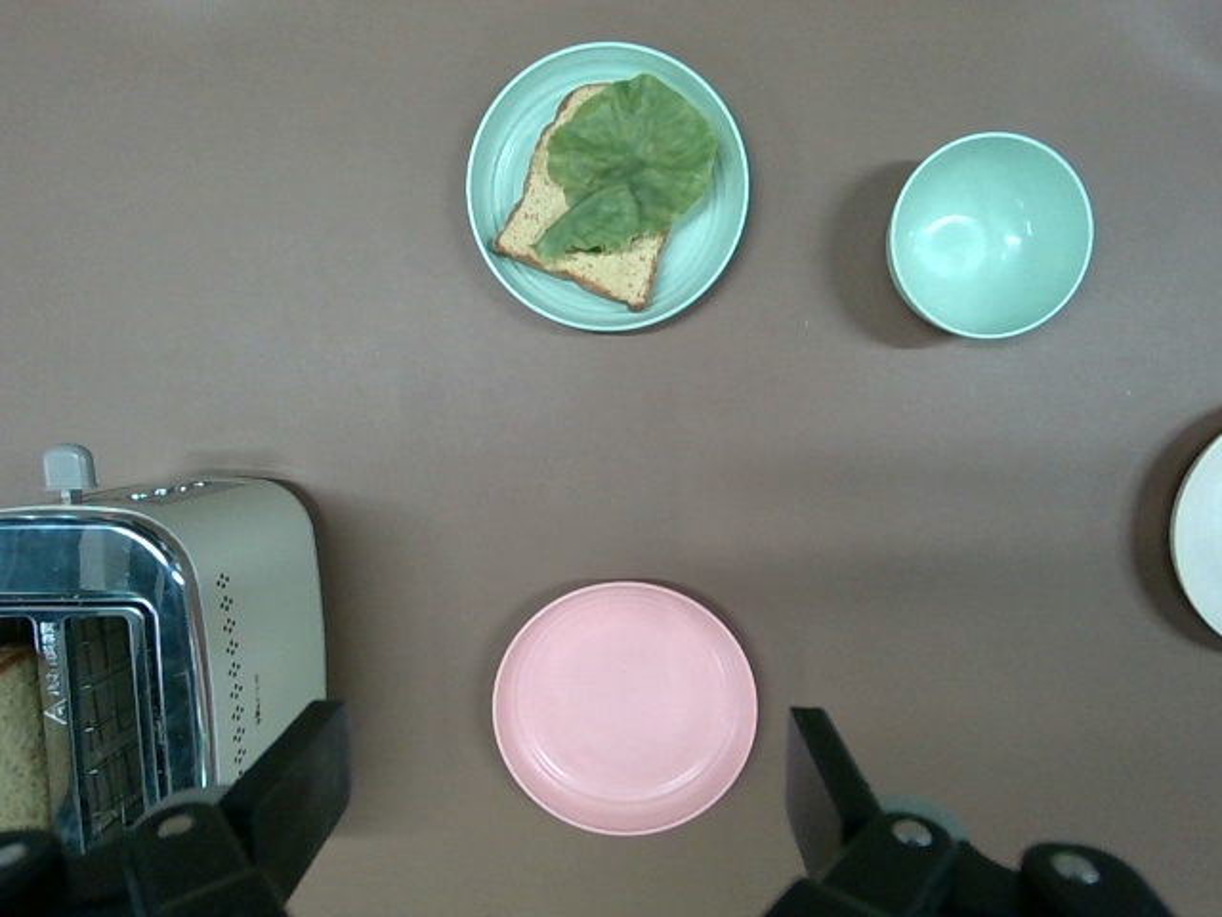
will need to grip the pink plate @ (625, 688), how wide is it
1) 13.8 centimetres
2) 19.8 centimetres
2

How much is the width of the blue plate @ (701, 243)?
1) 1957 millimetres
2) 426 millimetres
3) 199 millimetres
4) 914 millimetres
3

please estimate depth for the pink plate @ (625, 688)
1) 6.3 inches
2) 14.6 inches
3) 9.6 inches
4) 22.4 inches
4

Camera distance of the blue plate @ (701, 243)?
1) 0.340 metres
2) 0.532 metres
2

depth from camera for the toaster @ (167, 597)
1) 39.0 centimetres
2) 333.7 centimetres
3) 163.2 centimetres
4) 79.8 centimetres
1

